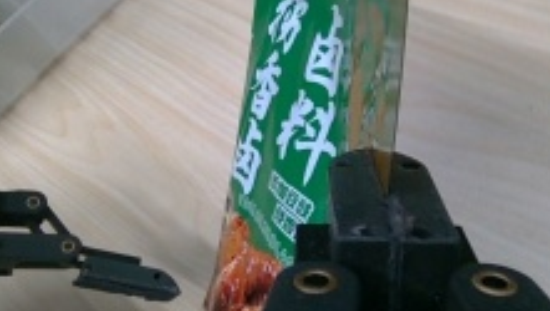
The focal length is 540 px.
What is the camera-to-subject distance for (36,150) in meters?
0.37

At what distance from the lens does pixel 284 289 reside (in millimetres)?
70

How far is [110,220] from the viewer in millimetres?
317

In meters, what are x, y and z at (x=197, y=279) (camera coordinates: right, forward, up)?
(-0.038, 0.279, -0.063)

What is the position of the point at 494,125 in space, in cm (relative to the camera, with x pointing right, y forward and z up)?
(11.3, 26.9, 1.5)

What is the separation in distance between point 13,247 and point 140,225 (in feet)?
0.33

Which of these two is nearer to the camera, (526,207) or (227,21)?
(526,207)

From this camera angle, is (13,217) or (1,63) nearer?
(13,217)

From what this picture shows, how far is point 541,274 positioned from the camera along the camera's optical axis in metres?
0.23

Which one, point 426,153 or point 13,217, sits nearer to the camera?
point 13,217

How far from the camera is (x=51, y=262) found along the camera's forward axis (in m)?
0.21

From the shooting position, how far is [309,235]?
0.09m

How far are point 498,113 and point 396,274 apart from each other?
22.3cm

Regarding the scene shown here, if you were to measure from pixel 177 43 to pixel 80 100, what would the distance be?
0.08 m

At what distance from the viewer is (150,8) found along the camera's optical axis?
1.340ft

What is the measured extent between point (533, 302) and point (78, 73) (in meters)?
0.38

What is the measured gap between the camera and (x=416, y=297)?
76 mm

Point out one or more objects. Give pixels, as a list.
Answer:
- packet (307, 78)
